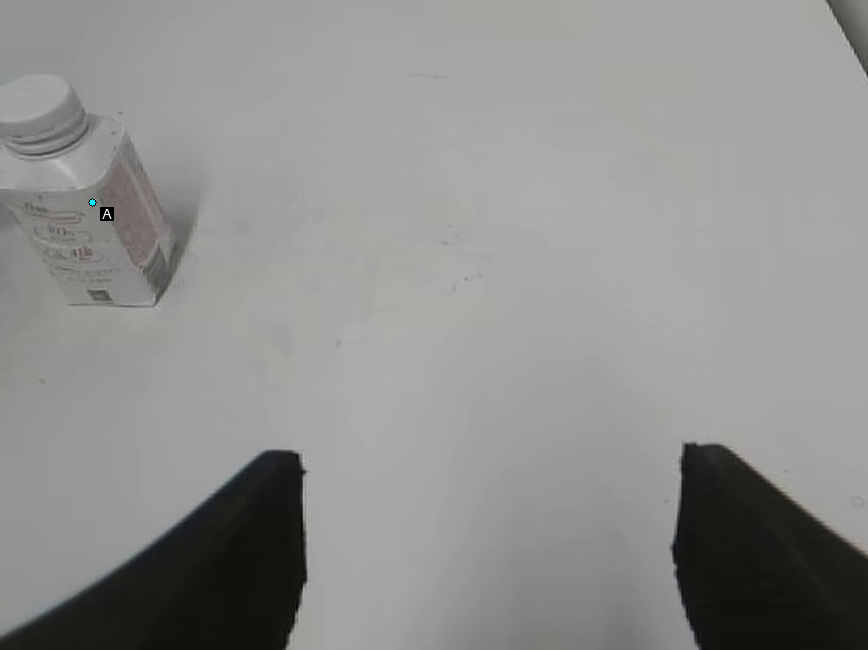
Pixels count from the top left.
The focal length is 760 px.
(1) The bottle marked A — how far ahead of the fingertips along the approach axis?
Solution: approximately 28.4 cm
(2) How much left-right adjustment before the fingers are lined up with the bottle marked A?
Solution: 19.4 cm to the left
